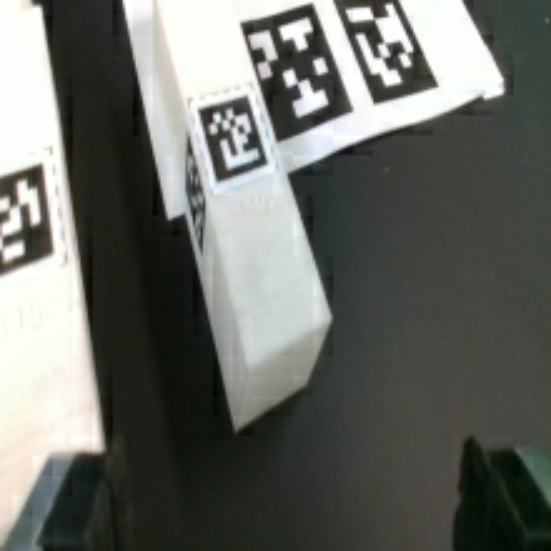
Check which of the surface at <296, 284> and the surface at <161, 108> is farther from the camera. The surface at <161, 108>
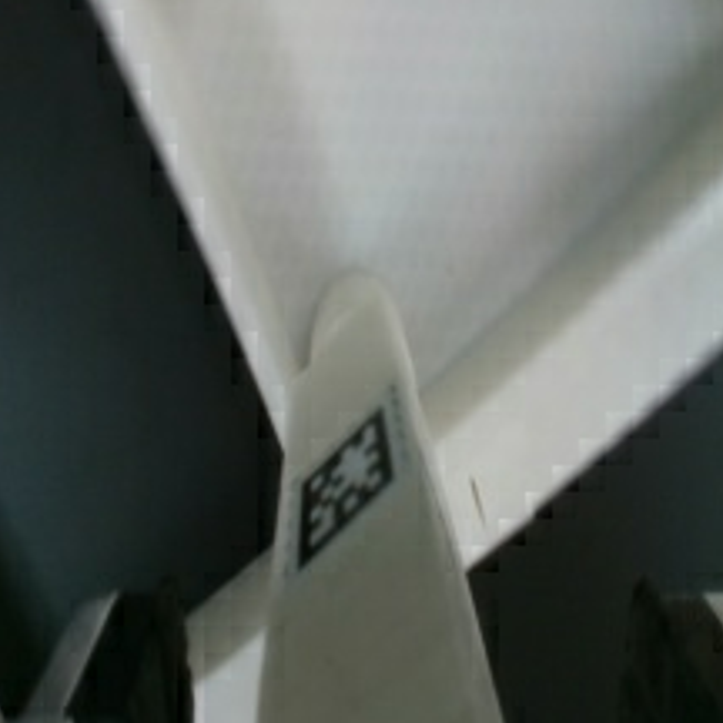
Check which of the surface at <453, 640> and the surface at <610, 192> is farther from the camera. The surface at <610, 192>
